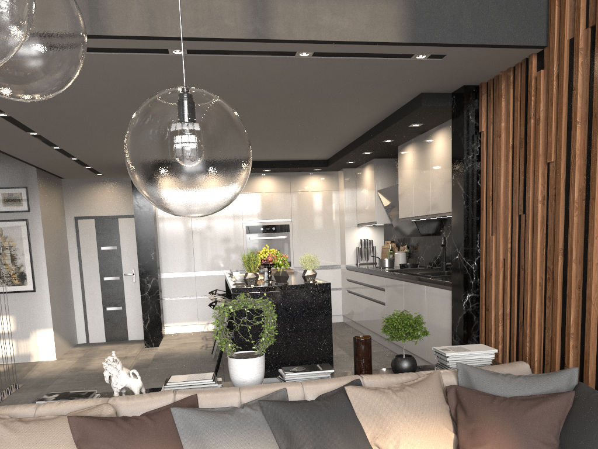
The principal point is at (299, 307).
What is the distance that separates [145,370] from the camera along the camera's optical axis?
5.93 m

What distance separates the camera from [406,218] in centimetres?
569

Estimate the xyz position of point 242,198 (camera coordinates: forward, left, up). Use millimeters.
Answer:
(7516, 829, 1606)

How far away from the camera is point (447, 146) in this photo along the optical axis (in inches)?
180

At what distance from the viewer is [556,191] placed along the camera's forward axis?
10.0 feet

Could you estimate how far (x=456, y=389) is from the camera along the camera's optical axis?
103 inches

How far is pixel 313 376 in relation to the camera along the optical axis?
2964mm

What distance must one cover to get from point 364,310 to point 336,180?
218 cm

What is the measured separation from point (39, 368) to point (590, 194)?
21.5 ft

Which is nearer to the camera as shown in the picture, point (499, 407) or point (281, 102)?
point (499, 407)

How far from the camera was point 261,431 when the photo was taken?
7.63 ft

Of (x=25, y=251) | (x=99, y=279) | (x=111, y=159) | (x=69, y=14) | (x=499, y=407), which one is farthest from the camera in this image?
(x=99, y=279)

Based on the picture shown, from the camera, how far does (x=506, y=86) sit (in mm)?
3517

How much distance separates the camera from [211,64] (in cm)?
315

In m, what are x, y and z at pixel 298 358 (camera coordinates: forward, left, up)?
(4.70, 0.00, -0.47)

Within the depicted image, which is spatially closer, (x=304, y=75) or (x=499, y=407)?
(x=499, y=407)

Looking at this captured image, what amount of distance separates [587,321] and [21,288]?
684 centimetres

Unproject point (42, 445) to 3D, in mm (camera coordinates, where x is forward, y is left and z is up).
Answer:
(2187, 1096, -587)

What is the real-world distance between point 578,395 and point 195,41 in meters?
2.68

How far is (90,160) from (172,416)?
5163 mm

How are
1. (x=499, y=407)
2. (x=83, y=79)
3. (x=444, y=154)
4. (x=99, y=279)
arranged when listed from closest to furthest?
(x=499, y=407)
(x=83, y=79)
(x=444, y=154)
(x=99, y=279)

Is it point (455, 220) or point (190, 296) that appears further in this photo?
point (190, 296)

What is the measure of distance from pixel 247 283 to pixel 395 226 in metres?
2.73
